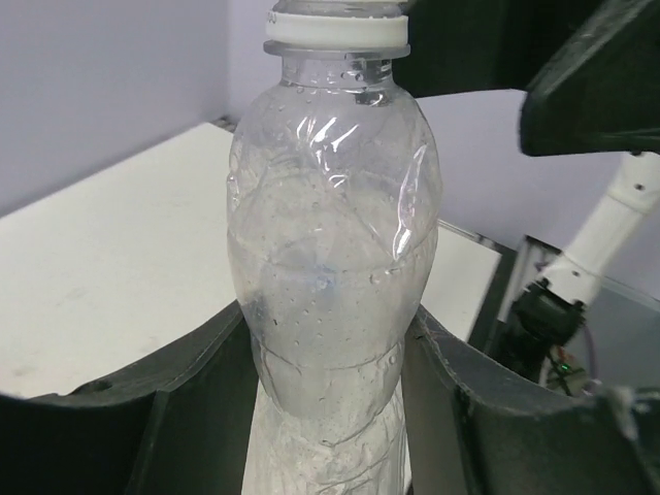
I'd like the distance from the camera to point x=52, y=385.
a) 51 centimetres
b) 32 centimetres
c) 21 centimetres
a
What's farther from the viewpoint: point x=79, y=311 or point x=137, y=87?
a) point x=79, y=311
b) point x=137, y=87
b
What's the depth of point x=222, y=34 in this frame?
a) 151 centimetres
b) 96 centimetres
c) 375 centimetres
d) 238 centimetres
b
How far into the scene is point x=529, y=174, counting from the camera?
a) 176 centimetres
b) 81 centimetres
b
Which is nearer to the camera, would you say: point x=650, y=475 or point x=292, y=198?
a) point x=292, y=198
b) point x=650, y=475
b
